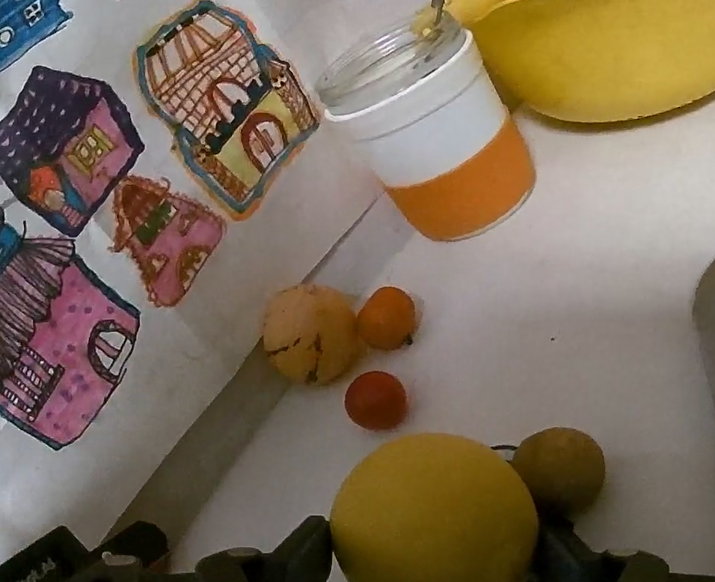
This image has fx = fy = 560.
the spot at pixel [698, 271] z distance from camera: 7.6 inches.
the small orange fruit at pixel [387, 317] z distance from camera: 10.2 inches.
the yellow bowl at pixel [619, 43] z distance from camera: 9.2 inches.
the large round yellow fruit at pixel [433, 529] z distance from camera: 4.4 inches.
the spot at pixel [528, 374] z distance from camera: 8.2 inches.
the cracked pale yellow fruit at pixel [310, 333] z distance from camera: 10.0 inches.
